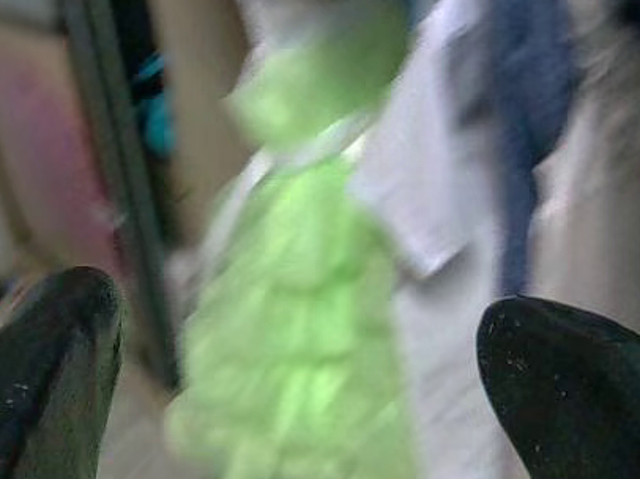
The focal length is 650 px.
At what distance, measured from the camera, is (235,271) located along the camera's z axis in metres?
0.80

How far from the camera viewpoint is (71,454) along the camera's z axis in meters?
0.07

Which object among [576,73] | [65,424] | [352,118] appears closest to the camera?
[65,424]

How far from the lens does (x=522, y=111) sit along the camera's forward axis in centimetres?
44.4

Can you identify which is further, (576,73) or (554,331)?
(576,73)

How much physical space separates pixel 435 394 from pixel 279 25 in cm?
40.2

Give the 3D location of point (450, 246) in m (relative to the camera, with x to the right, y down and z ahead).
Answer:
(0.107, 0.006, 0.543)

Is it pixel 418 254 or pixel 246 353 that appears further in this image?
pixel 246 353

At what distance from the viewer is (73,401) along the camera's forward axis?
2.84 inches

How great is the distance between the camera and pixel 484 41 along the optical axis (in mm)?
486

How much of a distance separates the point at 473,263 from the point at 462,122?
0.12 metres

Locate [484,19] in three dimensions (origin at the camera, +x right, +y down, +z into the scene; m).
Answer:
(0.117, -0.157, 0.477)

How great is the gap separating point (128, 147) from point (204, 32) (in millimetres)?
193

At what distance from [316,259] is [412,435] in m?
0.22

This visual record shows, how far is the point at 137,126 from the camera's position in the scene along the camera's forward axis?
3.019 ft

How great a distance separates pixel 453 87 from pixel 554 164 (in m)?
0.11

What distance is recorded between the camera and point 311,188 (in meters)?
0.72

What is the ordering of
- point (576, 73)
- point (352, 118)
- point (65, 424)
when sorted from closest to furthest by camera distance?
point (65, 424) → point (576, 73) → point (352, 118)

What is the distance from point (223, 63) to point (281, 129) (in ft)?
0.59

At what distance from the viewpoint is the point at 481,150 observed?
525mm

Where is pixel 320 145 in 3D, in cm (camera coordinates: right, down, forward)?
(0.0, -10.5, 72.9)

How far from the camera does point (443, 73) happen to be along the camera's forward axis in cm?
50.1

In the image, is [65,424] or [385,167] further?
[385,167]
